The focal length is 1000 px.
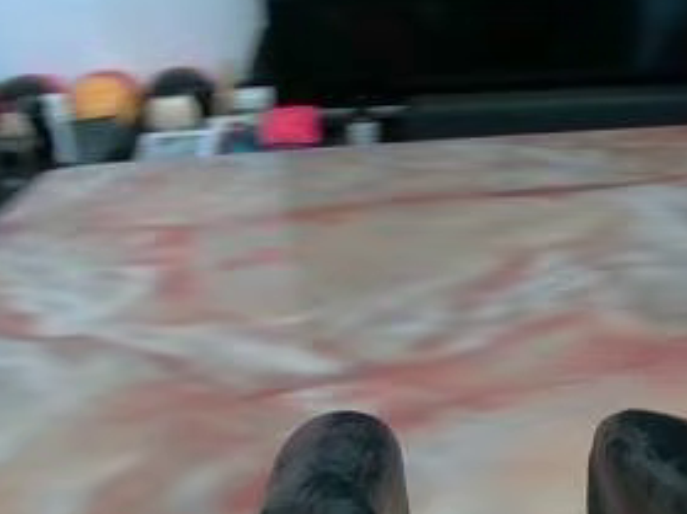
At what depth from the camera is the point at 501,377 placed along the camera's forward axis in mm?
430

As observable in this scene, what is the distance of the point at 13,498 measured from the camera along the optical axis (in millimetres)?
378

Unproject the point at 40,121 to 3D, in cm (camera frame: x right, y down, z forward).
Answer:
(-41.1, -18.0, 140.6)

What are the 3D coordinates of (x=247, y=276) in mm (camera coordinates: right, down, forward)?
(-54, 12, 567)

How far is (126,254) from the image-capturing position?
0.628m

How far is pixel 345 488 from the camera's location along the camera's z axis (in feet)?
0.254

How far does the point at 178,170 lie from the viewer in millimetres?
875

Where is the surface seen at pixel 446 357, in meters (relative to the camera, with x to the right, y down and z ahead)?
(0.047, 0.047, 0.452)

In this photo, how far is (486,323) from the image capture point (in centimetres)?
48.1

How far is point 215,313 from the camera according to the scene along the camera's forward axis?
0.523m

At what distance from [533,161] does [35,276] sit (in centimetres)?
40.5

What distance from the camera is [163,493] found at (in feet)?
1.218

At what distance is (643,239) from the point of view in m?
0.567
